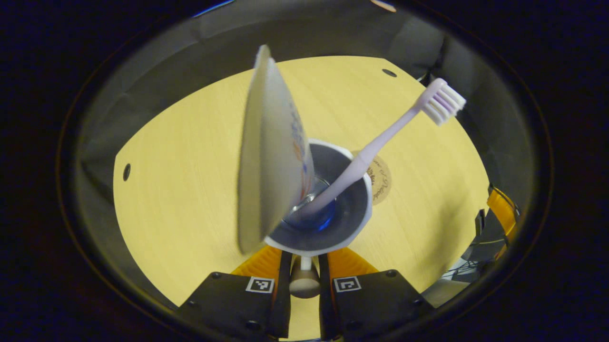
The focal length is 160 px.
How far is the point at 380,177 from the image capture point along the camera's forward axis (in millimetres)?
250

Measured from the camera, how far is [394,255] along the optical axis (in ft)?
0.666

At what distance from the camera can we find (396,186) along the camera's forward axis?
0.810 ft

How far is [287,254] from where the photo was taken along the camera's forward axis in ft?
0.339

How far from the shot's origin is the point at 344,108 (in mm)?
307

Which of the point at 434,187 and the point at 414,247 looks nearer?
the point at 414,247

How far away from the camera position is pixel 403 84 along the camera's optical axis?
1.204ft

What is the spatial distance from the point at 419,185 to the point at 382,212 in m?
0.116

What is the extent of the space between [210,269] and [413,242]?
39.0 centimetres

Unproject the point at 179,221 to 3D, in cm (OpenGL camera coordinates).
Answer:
(-25.5, -11.0, -21.6)

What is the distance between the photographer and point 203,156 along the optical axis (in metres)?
0.264

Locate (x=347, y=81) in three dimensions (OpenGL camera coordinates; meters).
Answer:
(0.121, 0.299, -0.345)

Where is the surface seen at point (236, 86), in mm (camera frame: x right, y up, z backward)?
(-196, 286, -335)

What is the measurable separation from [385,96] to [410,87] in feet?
0.662

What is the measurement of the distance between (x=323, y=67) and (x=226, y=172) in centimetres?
44.9

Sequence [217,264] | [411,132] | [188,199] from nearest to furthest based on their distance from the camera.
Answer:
[217,264]
[188,199]
[411,132]

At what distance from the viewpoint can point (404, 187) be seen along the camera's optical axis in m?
0.246

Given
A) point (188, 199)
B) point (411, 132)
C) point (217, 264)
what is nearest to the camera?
point (217, 264)

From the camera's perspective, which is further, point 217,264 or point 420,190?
point 420,190

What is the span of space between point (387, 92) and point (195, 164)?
540 mm

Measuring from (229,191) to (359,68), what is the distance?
575 mm

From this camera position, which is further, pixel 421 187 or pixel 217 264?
pixel 421 187

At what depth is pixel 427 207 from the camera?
23.2 centimetres
